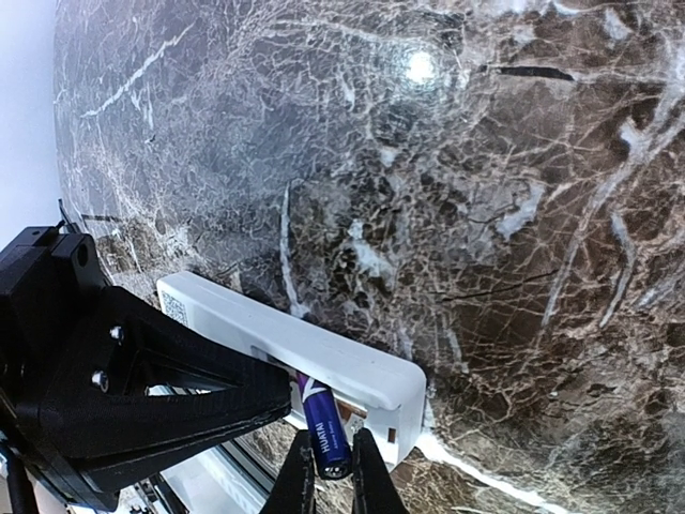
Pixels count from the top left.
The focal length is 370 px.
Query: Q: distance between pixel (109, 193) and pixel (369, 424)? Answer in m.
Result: 0.296 metres
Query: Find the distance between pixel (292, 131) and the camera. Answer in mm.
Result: 115 millimetres
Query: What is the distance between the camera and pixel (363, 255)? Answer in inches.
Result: 4.3 inches
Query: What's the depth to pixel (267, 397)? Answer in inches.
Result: 4.4 inches
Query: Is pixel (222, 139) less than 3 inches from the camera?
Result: nope
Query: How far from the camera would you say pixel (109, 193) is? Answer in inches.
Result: 11.1 inches
